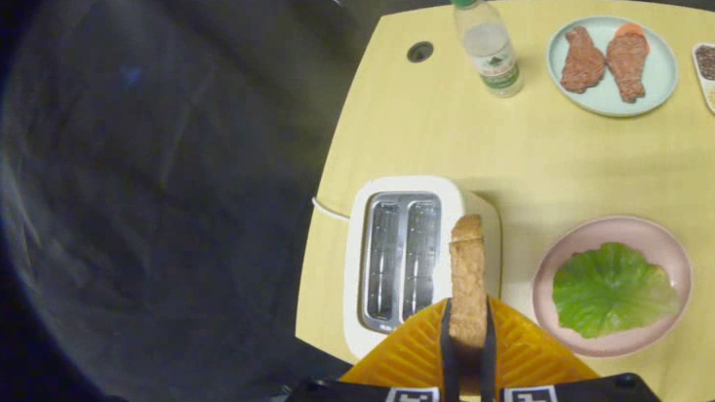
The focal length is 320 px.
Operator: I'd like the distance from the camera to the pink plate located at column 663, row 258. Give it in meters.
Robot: 0.24 m
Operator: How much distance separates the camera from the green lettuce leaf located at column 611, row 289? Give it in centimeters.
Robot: 27 cm
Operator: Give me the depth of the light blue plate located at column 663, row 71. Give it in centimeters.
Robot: 26 cm
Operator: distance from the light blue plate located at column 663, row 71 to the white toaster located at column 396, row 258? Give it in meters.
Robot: 0.48 m
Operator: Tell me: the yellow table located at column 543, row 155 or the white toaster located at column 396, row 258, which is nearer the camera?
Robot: the white toaster
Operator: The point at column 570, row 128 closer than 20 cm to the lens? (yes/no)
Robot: no
